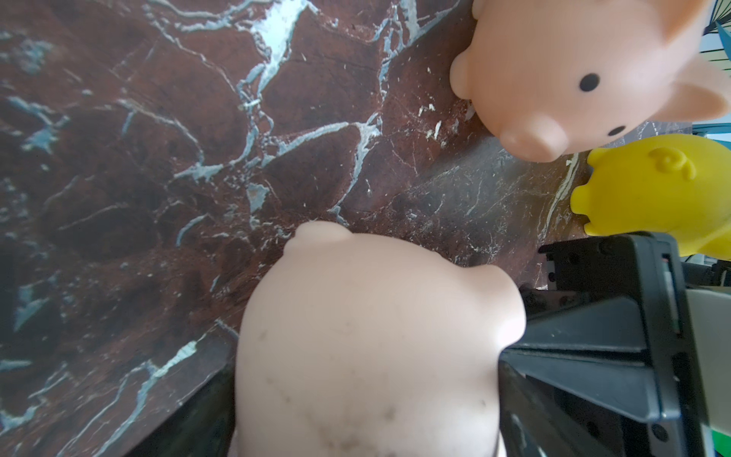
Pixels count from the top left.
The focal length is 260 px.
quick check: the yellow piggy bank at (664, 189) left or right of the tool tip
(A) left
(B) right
(B)
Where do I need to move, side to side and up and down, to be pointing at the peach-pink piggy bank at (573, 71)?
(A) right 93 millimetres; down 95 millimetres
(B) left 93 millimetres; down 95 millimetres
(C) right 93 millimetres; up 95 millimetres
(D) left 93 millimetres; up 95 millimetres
(C)
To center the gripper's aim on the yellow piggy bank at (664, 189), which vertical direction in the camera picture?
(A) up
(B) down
(A)
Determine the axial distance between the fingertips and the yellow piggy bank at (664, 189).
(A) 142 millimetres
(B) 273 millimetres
(A)
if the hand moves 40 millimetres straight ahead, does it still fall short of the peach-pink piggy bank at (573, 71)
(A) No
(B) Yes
(B)
